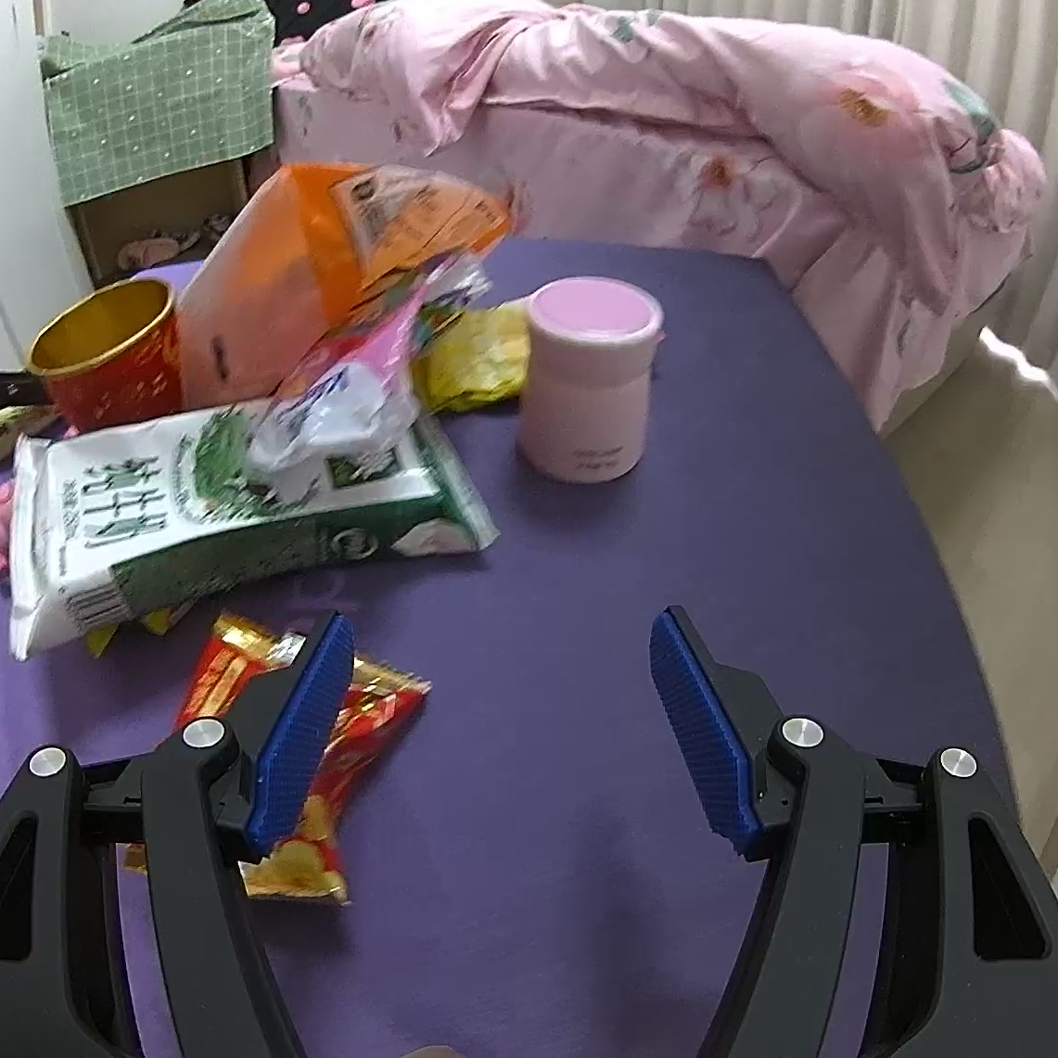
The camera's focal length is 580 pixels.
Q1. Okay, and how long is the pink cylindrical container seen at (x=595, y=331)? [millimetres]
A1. ~80 mm

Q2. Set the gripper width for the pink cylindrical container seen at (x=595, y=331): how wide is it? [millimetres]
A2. ~45 mm

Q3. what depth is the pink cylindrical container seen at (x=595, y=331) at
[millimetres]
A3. ~189 mm

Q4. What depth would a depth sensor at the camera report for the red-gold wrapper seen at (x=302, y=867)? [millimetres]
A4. ~103 mm

